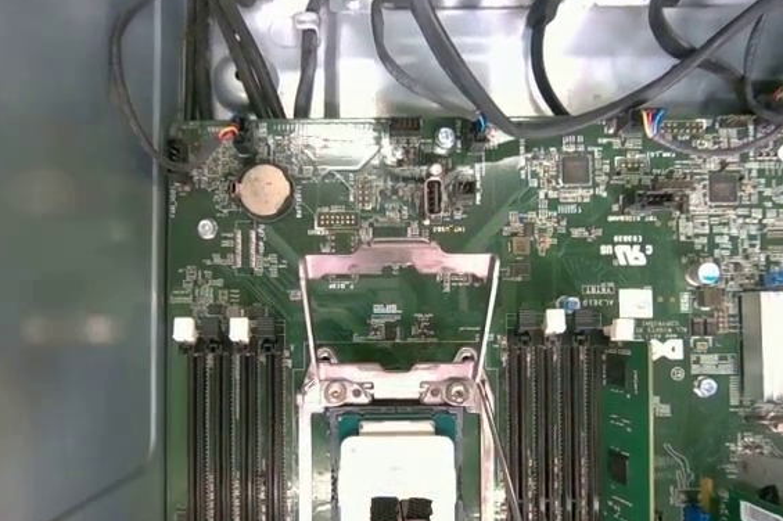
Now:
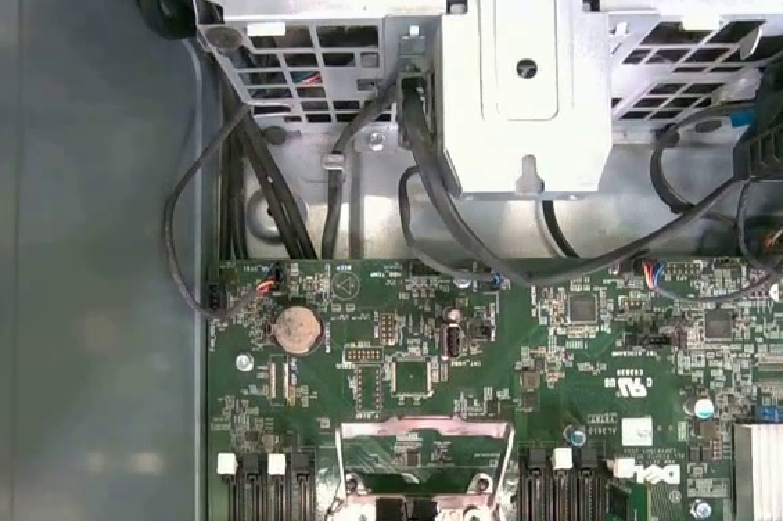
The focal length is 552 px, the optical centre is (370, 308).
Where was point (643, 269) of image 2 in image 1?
[642, 116]
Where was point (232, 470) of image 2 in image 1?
[190, 338]
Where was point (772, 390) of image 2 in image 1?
[782, 258]
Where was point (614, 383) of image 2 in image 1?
[611, 250]
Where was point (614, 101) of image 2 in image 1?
out of view
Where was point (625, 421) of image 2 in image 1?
[623, 292]
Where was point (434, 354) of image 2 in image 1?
[414, 218]
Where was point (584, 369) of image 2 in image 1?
[578, 235]
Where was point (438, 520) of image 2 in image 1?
[419, 399]
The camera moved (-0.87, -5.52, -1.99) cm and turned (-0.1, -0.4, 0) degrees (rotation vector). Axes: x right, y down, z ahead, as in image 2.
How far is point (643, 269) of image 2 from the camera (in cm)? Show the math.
In image 1: (642, 116)
Lens distortion: small
Corrected for the turn = (642, 116) rotated by (0.1, 0.4, 0) degrees = (647, 114)
Parallax in y = 114 - 269 = -155 px
Pixels from centre = 114 - 308 = -194 px
Depth = (focal length × move down - pixels from centre × move ahead) / parallax = (552 × (-5.52) - (-194) × (-1.99)) / (-155) = (-3047.04 - 386.06) / (-155) = -3433.1 / (-155) = 22.1 cm
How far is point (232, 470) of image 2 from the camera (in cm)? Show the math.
In image 1: (190, 338)
Lens distortion: small
Corrected for the turn = (190, 338) rotated by (0.1, 0.4, 0) degrees = (194, 337)
Parallax in y = 337 - 470 = -133 px
Pixels from centre = 337 - 308 = 29 px
Depth = (focal length × move down - pixels from centre × move ahead) / parallax = (552 × (-5.52) - 29 × (-1.99)) / (-133) = (-3047.04 - (-57.71)) / (-133) = -2989.33 / (-133) = 22.5 cm
